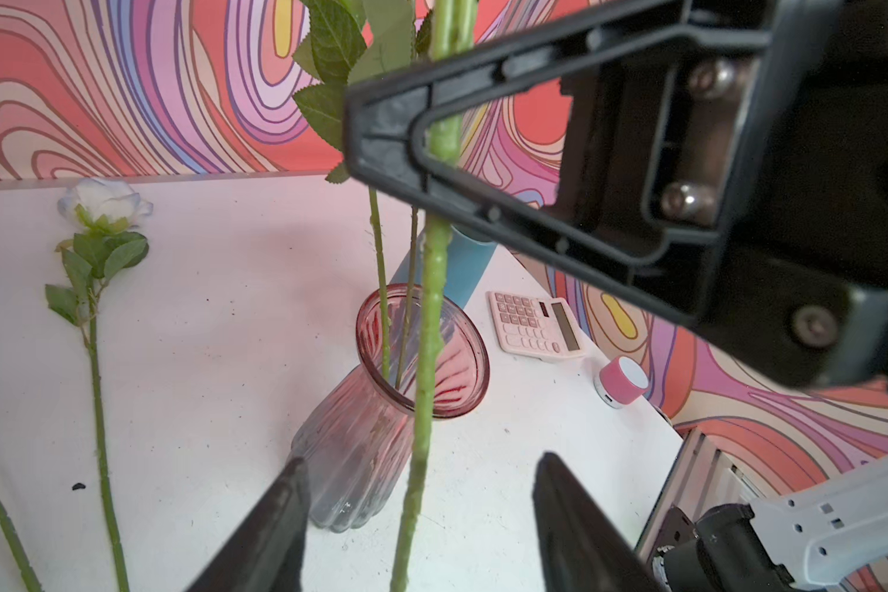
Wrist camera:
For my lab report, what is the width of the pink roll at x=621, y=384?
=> 76 millimetres
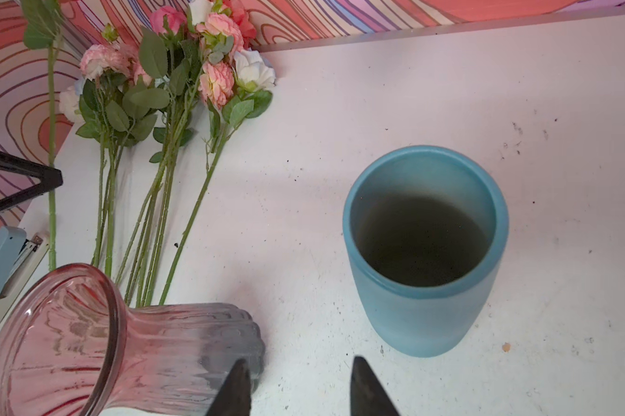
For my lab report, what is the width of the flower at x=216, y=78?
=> 51 millimetres
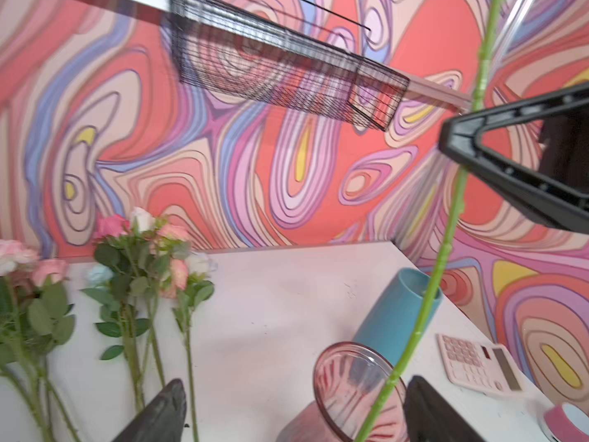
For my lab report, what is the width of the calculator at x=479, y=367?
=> 156 millimetres
